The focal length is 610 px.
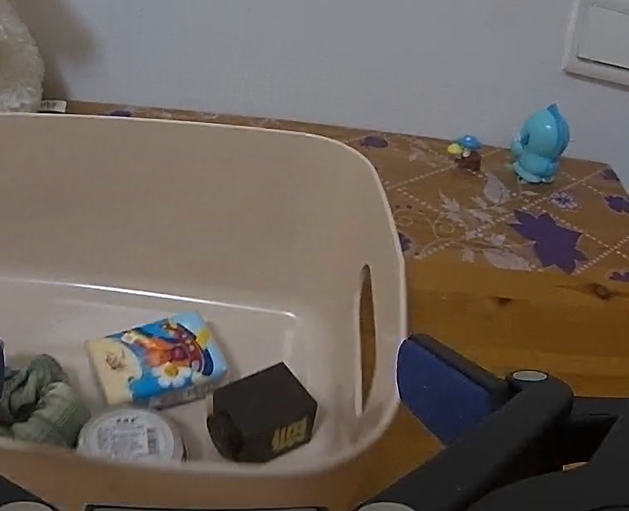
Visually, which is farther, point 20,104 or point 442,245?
point 20,104

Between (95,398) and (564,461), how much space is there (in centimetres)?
26.2

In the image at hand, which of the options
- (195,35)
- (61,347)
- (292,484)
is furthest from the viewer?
(195,35)

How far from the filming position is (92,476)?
0.157 metres

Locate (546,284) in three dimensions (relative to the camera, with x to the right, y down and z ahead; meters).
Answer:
(0.169, 0.023, 0.427)

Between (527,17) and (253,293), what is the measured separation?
0.364 m

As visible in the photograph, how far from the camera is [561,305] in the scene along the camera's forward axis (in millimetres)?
411

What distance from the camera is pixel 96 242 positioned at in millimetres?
351

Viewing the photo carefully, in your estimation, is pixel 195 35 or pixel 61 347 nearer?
pixel 61 347

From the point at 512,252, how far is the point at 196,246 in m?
0.242

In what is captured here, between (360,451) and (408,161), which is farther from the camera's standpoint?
(408,161)

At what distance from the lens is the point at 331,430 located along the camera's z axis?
29.8cm

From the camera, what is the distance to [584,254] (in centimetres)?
46.0

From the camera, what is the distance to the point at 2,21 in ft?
1.513

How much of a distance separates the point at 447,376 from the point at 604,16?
51.7 centimetres

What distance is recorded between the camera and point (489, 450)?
7.7cm

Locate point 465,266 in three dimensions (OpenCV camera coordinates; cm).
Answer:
(10.9, 0.9, 43.5)

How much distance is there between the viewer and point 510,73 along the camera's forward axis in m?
0.548

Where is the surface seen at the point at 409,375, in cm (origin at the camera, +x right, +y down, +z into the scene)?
(2.1, 2.6, 13.4)

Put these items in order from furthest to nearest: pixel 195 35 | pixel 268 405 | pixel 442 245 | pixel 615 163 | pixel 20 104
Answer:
pixel 615 163
pixel 195 35
pixel 20 104
pixel 442 245
pixel 268 405

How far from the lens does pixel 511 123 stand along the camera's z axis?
57.7cm

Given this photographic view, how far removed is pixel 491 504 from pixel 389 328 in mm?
152

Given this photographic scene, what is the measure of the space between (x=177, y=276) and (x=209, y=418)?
4.08 inches
